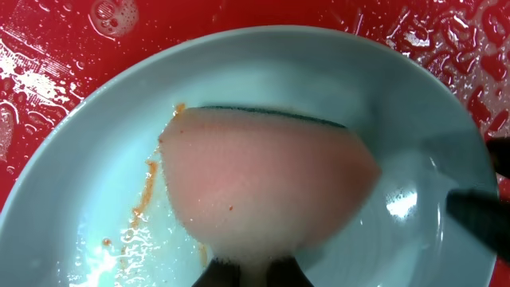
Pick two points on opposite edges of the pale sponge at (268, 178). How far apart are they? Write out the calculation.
Real span ≈ 4.4 cm
Edge pixels: (266, 259), (271, 112)
Apparent span = sqrt((271 - 266)^2 + (259 - 112)^2) = 147 px
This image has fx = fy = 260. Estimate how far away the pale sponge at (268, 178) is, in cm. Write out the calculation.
Depth = focal length * real span / apparent span = 260 * 4.4 / 147 = 7.8 cm
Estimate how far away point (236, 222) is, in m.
0.07
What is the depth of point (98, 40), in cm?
8.2
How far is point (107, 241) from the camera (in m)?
0.10
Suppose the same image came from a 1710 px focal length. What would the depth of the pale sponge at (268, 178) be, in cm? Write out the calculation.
Depth = focal length * real span / apparent span = 1710 * 4.4 / 147 = 51.2 cm
